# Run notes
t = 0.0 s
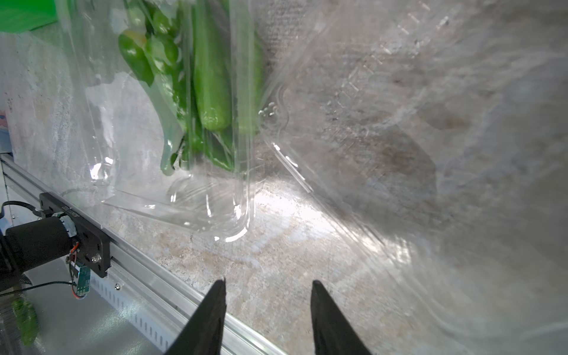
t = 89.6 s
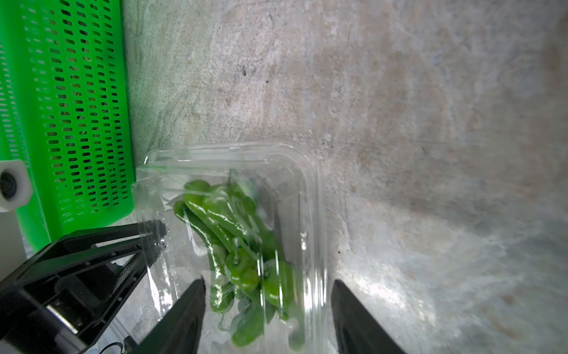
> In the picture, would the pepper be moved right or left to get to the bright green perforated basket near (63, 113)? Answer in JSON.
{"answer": "left"}
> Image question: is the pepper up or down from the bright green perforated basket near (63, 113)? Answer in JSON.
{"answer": "down"}
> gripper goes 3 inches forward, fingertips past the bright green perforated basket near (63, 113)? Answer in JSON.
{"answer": false}
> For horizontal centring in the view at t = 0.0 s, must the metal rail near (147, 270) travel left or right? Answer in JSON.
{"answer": "right"}
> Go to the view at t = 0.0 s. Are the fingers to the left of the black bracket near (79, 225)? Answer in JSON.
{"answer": false}
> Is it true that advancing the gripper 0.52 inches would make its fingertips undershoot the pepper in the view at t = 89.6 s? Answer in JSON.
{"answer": true}
